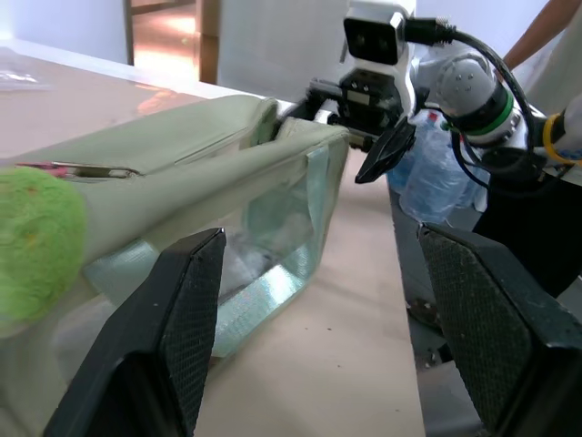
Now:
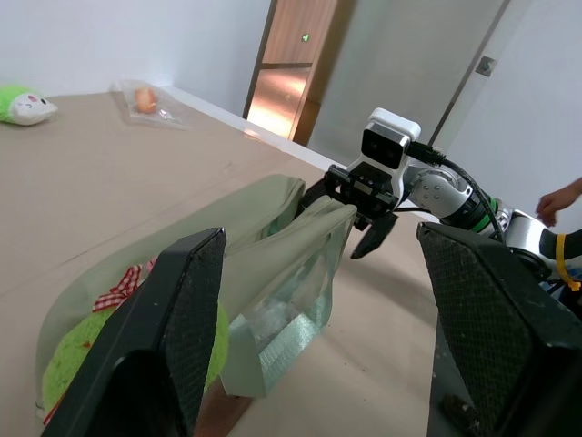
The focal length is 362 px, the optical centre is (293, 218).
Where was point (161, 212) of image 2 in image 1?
hidden
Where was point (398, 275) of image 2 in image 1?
[348, 204]
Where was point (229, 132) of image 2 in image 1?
[110, 83]
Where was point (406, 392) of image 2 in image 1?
[395, 341]
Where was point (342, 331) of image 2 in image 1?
[302, 292]
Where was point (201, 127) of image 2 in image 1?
[66, 83]
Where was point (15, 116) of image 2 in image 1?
out of view
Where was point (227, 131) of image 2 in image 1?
[104, 82]
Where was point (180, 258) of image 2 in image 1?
on the gripper
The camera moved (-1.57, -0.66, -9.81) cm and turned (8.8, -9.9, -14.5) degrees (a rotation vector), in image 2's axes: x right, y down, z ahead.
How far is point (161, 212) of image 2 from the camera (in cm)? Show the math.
Match in image 1: hidden, so can't triangulate
Depth ≈ 48.7 cm
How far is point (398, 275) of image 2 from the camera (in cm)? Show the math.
Match in image 1: (348, 204)
Lens distortion: small
Corrected for the turn = (348, 204) rotated by (-8.8, 9.9, 14.5) degrees = (409, 283)
Shift in x = 409 - 398 = 11 px
Pixels from centre = 409 - 293 = 116 px
Depth = (focal length * move right - pixels from centre * move ahead) / shift = (362 * (-1.57) - 116 * (-9.81)) / 11 = (-568.34 - (-1137.96)) / 11 = 569.62 / 11 = 51.8 cm
